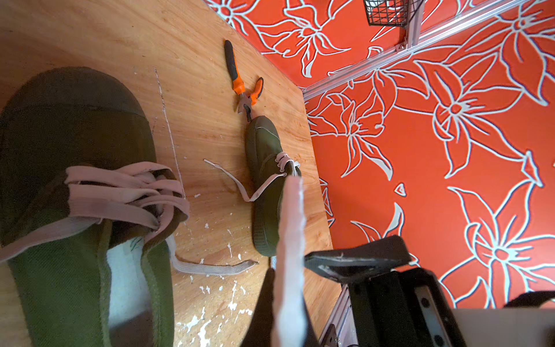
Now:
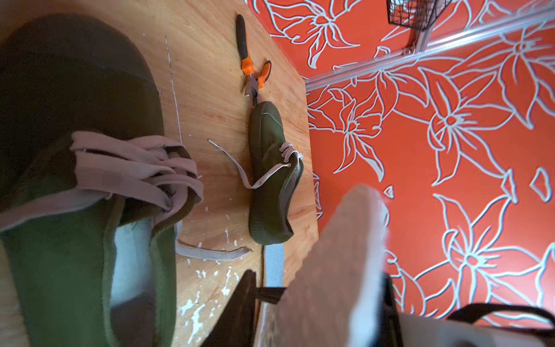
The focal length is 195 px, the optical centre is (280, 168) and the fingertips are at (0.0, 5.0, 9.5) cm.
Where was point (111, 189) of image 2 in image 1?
[100, 214]
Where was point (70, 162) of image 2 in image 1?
[65, 195]
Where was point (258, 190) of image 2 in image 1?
[258, 203]
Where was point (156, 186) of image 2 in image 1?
[141, 208]
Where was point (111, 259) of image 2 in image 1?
[106, 279]
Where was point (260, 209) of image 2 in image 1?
[261, 221]
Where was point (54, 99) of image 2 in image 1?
[52, 142]
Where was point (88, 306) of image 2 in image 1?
[88, 324]
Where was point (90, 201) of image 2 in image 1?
[83, 226]
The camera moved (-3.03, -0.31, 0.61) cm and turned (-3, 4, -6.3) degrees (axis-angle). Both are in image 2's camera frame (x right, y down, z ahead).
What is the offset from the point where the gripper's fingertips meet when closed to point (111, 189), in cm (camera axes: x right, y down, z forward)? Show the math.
Same point in image 1: (100, 214)
Lens distortion: small
Without the rotation = (100, 214) rotated by (3, -4, 6.3) degrees = (71, 184)
Disparity in x = 71 - 111 = -40 px
Pixels from centre = 71 - 280 = -209 px
Depth = (focal length * move right - pixels from centre * move ahead) / disparity = (195 * (-3.03) - (-209) * 0.61) / (-40) = (-590.85 - (-127.49)) / (-40) = -463.36 / (-40) = 11.6 cm
Right of the camera = (x - centre x) * depth / focal length = (111 - 280) * 11.6 / 195 = -10.1 cm
Down from the camera = (y - centre y) * depth / focal length = (189 - 168) * 11.6 / 195 = 1.2 cm
From the fingertips = (right, down, depth) - fingertips = (-10.1, 1.2, 11.6) - (0.0, 5.0, 9.5) = (-10.1, -3.8, 2.1) cm
If I closed now, would that point be between the fingertips? no
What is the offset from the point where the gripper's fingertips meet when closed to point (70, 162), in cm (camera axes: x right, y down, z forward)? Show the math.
Same point in image 1: (65, 195)
Lens distortion: small
Without the rotation = (65, 195) rotated by (3, -4, 6.3) degrees = (32, 160)
Disparity in x = 32 - 70 = -38 px
Pixels from centre = 32 - 280 = -248 px
Depth = (focal length * move right - pixels from centre * move ahead) / disparity = (195 * (-3.03) - (-248) * 0.61) / (-38) = (-590.85 - (-151.28)) / (-38) = -439.57 / (-38) = 11.6 cm
Right of the camera = (x - centre x) * depth / focal length = (70 - 280) * 11.6 / 195 = -12.5 cm
Down from the camera = (y - centre y) * depth / focal length = (162 - 168) * 11.6 / 195 = -0.4 cm
From the fingertips = (right, down, depth) - fingertips = (-12.5, -0.4, 11.6) - (0.0, 5.0, 9.5) = (-12.5, -5.4, 2.1) cm
If I closed now, would that point be between the fingertips? no
